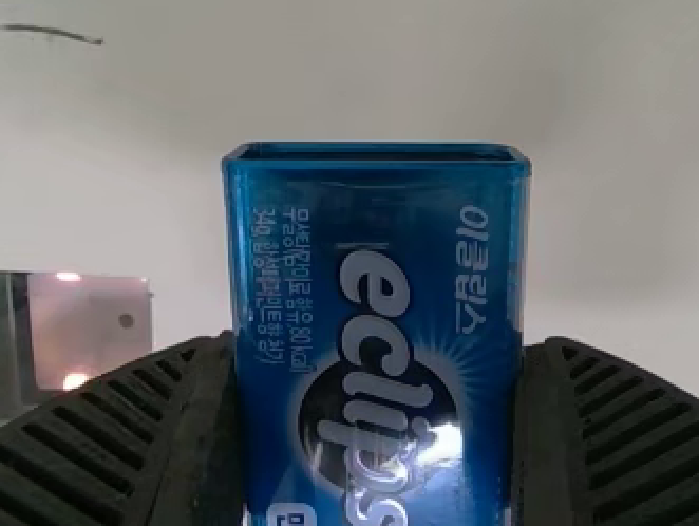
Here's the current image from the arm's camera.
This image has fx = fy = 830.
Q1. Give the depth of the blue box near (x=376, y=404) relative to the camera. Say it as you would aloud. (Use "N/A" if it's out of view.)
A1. Eleven centimetres.

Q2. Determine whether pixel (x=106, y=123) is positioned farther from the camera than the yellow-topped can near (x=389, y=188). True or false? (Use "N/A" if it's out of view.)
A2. N/A

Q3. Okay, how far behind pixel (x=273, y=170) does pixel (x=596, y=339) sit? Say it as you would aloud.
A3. Nine centimetres.

